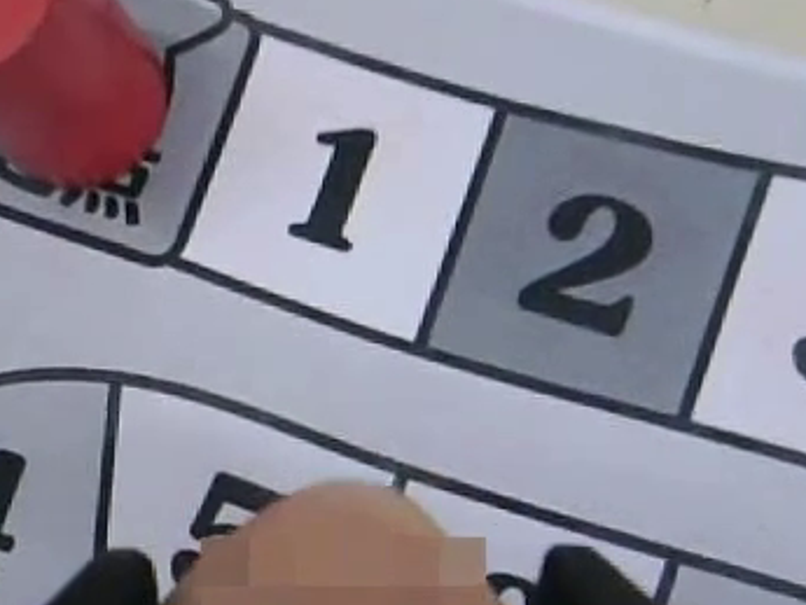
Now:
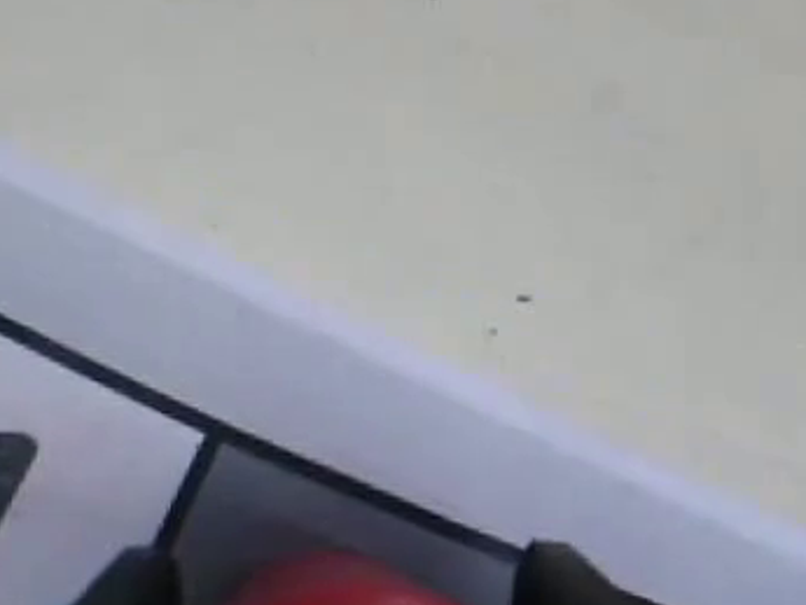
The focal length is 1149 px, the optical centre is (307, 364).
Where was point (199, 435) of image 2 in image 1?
[490, 111]
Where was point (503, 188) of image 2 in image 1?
out of view
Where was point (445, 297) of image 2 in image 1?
out of view
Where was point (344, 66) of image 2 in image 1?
out of view
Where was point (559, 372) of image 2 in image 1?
[767, 24]
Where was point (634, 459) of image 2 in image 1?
out of view
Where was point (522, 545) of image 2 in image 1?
[750, 156]
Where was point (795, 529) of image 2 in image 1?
out of view
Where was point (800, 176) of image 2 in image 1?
out of view
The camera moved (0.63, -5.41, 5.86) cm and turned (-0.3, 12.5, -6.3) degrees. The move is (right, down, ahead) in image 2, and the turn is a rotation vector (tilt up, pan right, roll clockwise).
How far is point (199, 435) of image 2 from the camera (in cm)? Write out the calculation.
In image 1: (490, 111)
Lens distortion: small
Corrected for the turn = (490, 111) rotated by (0.3, -12.5, 6.3) degrees = (265, 116)
Parallax in y = 116 - 435 = -319 px
Pixels from centre = 116 - 364 = -248 px
Depth = (focal length * move down - pixels from centre * move ahead) / parallax = (1149 * (-5.41) - (-248) * 5.86) / (-319) = (-6216.09 - (-1453.28)) / (-319) = -4762.81 / (-319) = 14.9 cm
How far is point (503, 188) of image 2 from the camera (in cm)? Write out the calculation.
In image 1: out of view, so can't triangulate
Depth by eye ~ 15.5 cm
